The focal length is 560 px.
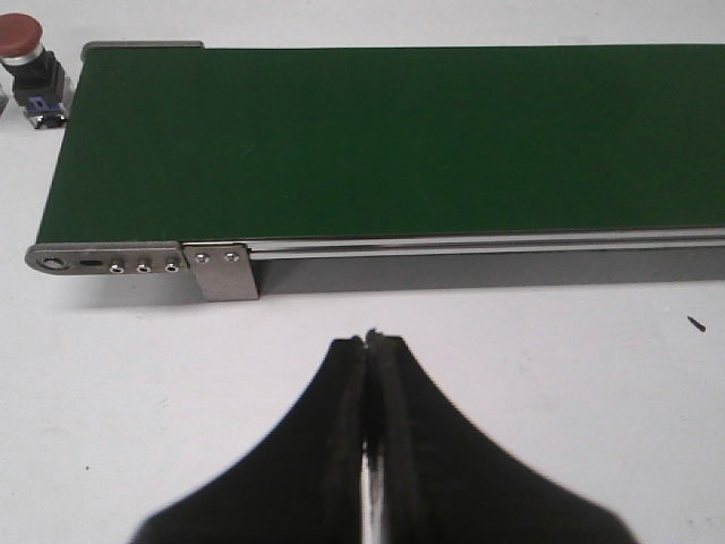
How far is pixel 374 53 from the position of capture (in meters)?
0.385

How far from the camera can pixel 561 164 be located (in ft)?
1.136

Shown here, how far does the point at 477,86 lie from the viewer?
1.234 ft

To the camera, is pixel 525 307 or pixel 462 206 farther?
pixel 525 307

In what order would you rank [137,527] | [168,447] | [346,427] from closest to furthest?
[346,427], [137,527], [168,447]

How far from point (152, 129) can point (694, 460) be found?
379mm

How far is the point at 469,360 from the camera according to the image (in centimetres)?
35.4

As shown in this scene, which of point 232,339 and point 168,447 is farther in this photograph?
point 232,339

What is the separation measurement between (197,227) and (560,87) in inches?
10.00

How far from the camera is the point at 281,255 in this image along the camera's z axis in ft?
1.044

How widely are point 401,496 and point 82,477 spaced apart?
308mm

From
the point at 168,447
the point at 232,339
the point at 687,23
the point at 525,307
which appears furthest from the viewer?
the point at 687,23

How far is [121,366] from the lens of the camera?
13.36 inches

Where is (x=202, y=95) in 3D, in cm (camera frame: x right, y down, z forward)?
(-10.3, -9.8, 36.0)

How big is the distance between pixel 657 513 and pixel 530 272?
0.159 m

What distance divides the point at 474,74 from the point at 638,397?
0.764 feet

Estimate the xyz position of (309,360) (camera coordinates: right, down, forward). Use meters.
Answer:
(-0.033, 0.069, 0.348)

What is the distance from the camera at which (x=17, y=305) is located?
0.355 metres

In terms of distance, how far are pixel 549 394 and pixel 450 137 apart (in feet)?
0.562

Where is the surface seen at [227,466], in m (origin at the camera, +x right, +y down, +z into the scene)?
(-0.076, 0.121, 0.315)

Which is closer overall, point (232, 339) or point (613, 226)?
point (613, 226)

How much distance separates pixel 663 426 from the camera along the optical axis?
1.115 ft

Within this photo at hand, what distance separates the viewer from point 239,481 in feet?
0.205
